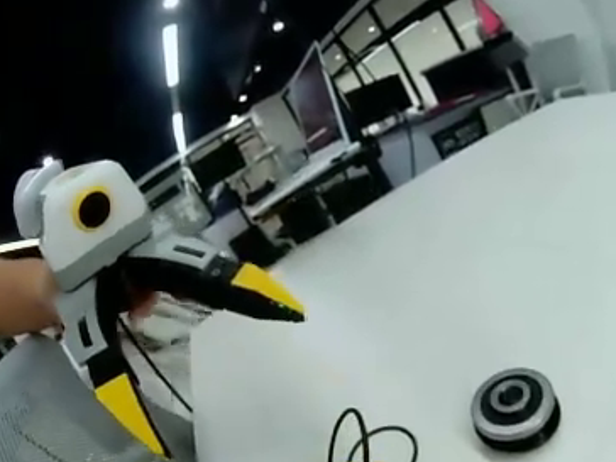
What's nearer the camera in this picture, point (141, 85) or point (393, 259)?
A: point (141, 85)
B: point (393, 259)
-> B
Quick one: depth of point (335, 410)?
A: 5cm
B: 46cm
C: 22cm
D: 11cm
-> C
Roughly how much farther back than point (70, 317) is point (395, 68)?
A: 357cm
B: 567cm
-> A
Work out which of point (87, 308) and point (254, 423) is closer to the camera.
A: point (254, 423)
B: point (87, 308)
-> B
